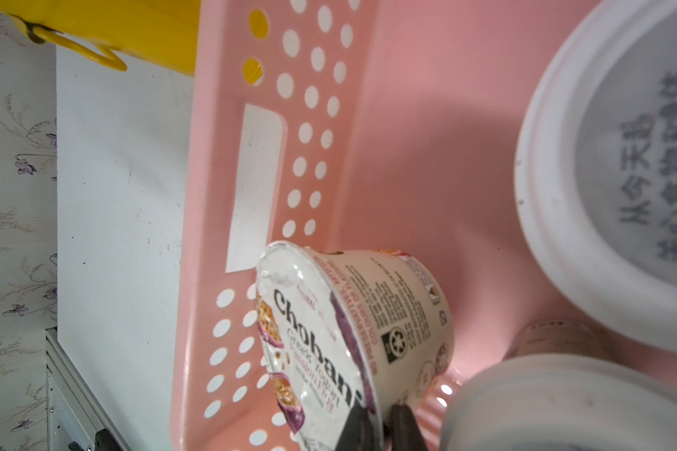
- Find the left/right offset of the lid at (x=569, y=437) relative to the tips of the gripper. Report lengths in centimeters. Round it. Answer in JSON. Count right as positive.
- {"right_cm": 4}
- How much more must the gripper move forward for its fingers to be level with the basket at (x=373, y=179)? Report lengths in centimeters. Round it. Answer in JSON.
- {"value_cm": 10}
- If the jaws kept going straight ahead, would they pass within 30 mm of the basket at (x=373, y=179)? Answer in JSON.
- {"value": false}
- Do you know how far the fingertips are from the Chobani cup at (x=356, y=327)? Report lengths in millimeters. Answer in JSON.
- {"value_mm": 32}
